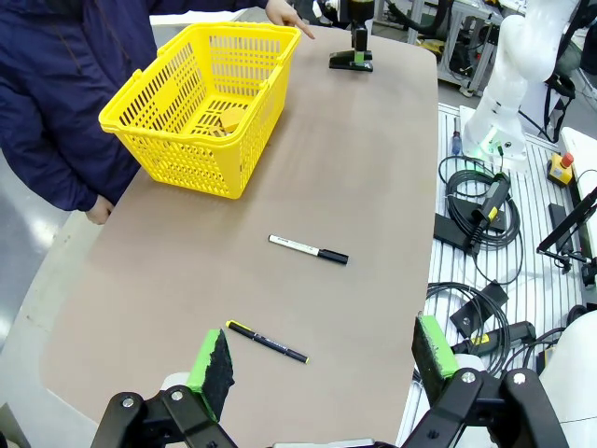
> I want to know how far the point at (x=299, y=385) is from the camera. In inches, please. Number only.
17.7
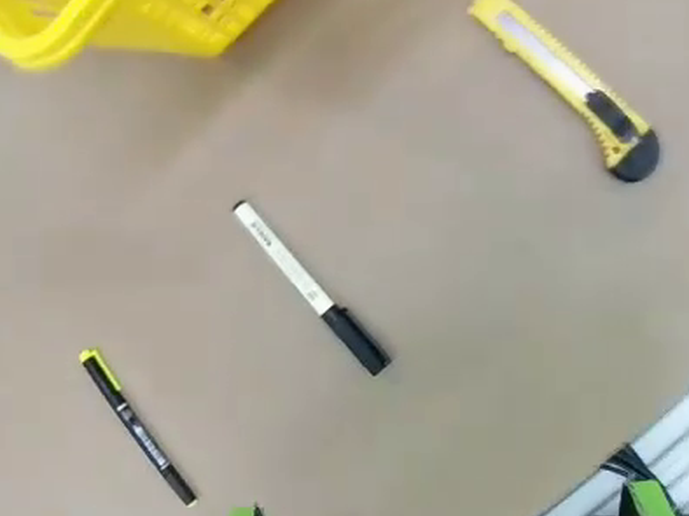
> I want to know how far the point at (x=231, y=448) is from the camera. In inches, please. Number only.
16.3
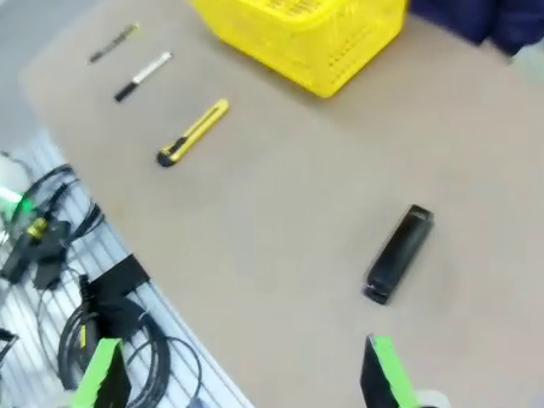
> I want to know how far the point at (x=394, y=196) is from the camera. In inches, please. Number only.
21.5
